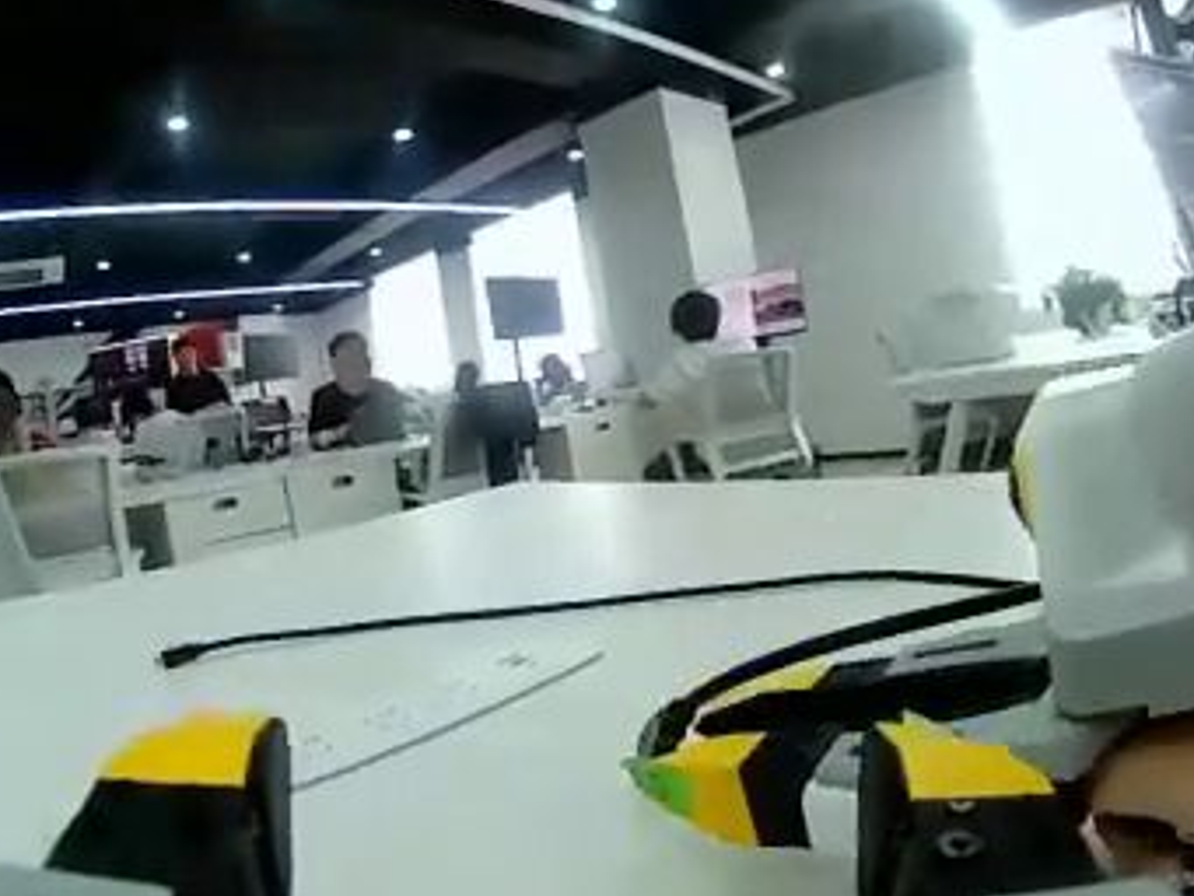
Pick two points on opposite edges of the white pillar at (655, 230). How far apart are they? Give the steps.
Physical span ≈ 103.3 cm
Endpoints: (593, 243), (748, 212)
Span in the image = √((748 - 593)² + (243 - 212)²) = 158 px
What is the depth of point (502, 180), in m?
6.106
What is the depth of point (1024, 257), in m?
4.163
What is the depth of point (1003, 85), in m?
4.046
